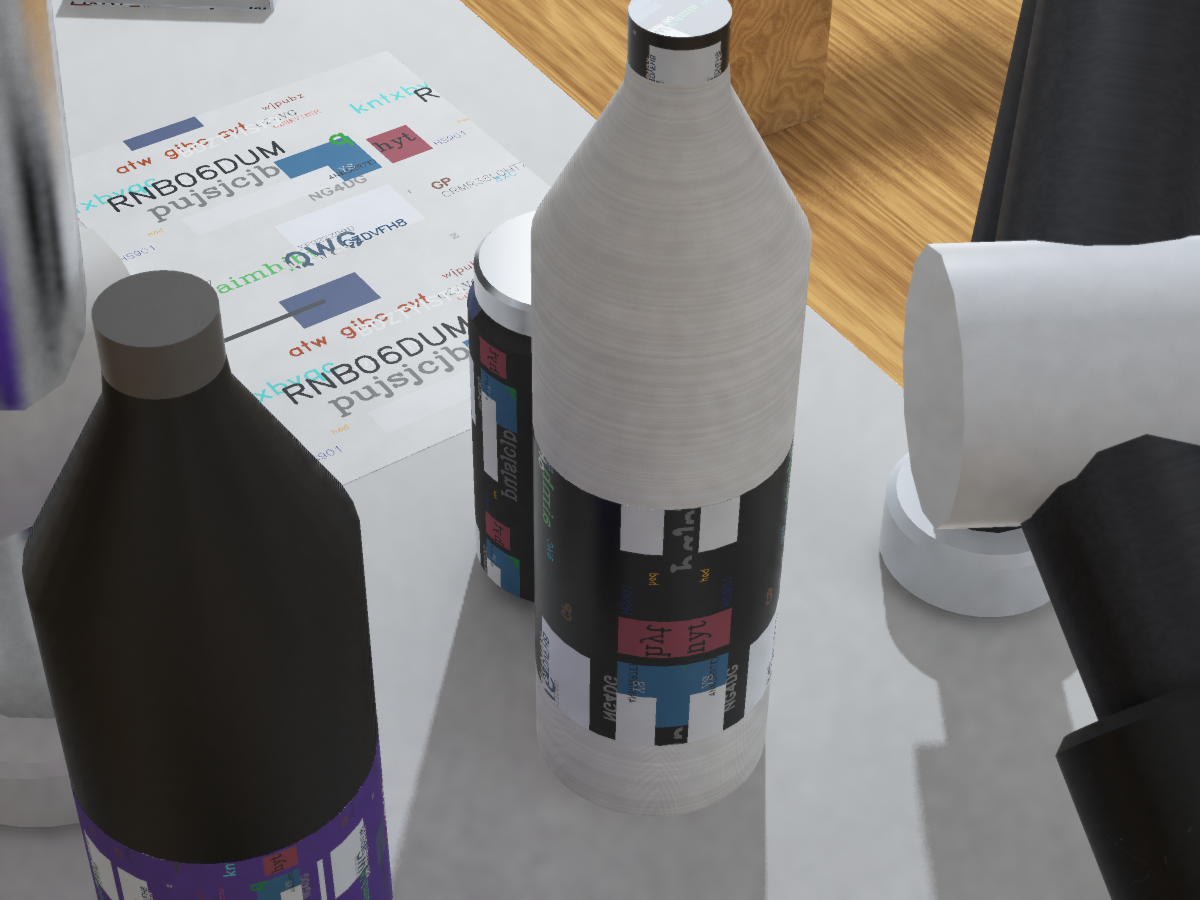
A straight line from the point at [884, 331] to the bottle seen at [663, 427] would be 153.2 cm long.
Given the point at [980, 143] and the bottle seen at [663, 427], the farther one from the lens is the point at [980, 143].
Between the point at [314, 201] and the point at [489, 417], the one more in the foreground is the point at [489, 417].
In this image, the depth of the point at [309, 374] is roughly 97.9 cm.
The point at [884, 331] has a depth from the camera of 216.8 cm.
